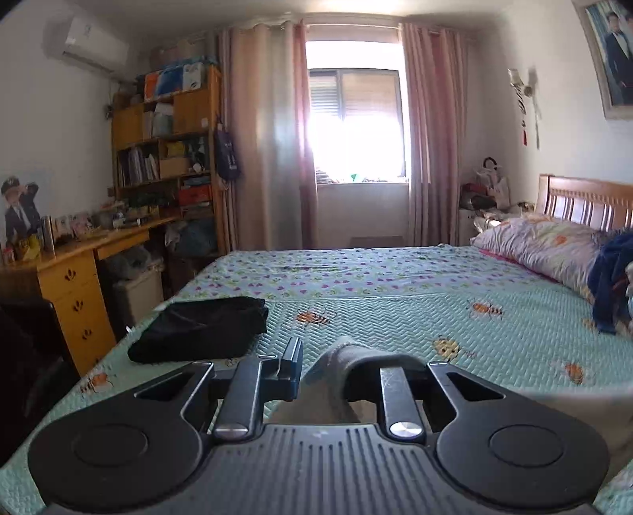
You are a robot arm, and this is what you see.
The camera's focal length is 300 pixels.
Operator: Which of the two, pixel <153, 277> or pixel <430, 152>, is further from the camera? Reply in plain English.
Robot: Pixel <430, 152> is further away.
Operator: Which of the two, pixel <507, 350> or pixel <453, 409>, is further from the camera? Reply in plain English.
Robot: Pixel <507, 350> is further away.
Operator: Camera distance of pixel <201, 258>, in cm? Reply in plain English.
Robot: Close to 233 centimeters.
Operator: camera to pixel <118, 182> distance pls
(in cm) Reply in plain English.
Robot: I'd estimate 216 centimeters.
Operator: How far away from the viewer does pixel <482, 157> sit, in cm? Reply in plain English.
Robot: 243 centimeters or so.
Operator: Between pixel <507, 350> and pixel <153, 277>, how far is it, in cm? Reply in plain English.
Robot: 230 centimeters or so.
